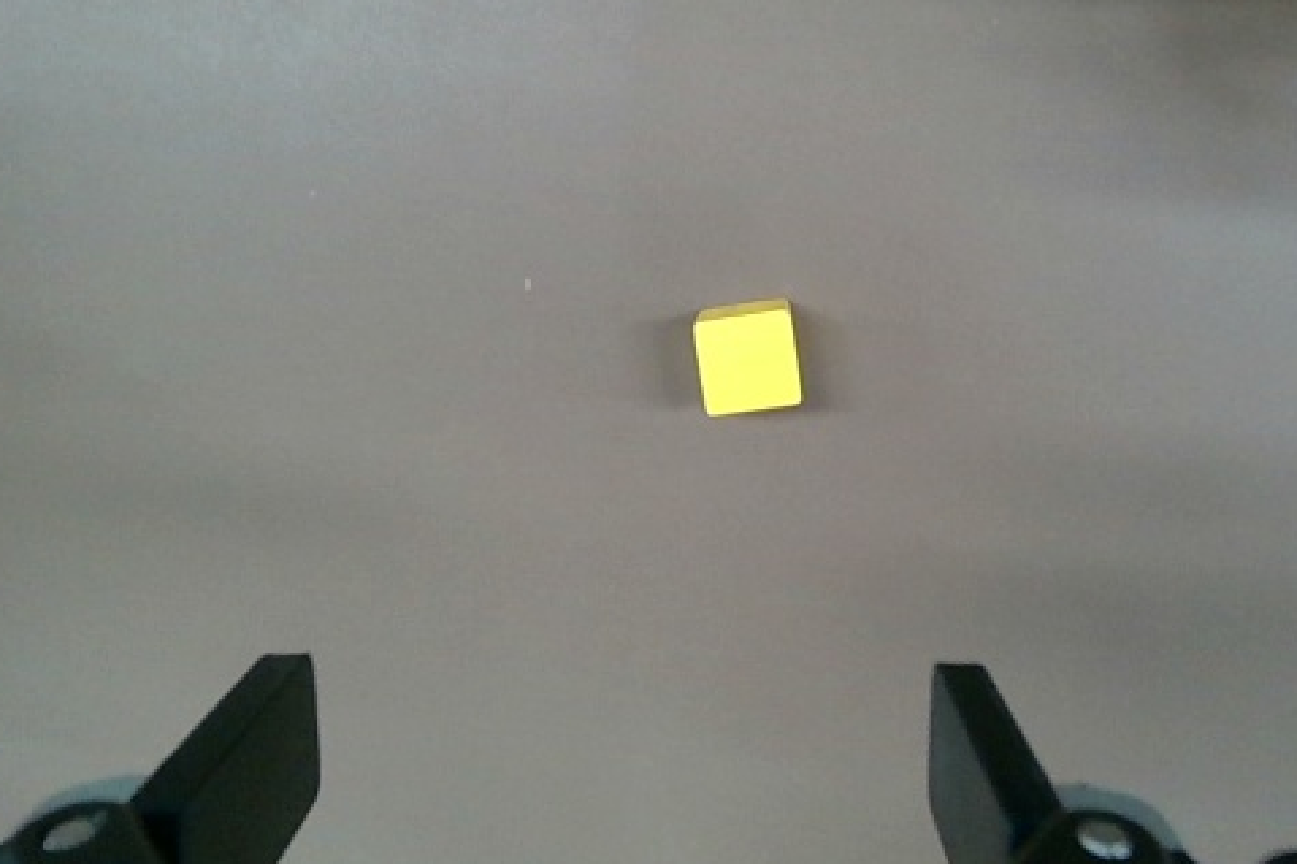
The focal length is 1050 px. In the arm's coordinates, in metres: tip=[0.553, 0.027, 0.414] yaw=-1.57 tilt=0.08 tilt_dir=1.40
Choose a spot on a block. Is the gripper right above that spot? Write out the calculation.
Block: pixel (748, 358)
Spot straight below the gripper: (730, 350)
Error right in the image ≈ 0.009 m
Error up in the image ≈ -0.004 m
Image right, in the arm's axes = (cos(yaw), sin(yaw)) = (cos(-1.57), sin(-1.57)) = (0.001, -1.000)
Image up, in the arm's axes = (-sin(yaw), cos(yaw)) = (1.000, 0.001)
Move = error right * image right + error up * image up = 0.009 * (0.001, -1.000) + (-0.004) * (1.000, 0.001) = (-0.004, -0.009) m
New position = tip + move = (0.553, 0.027) + (-0.004, -0.009) = (0.549, 0.018) m
Length of the move = sqrt((-0.004)^2 + (-0.009)^2) = 0.010 m
Lined up (within 0.02 m)? 0.010 < 0.02, so yes
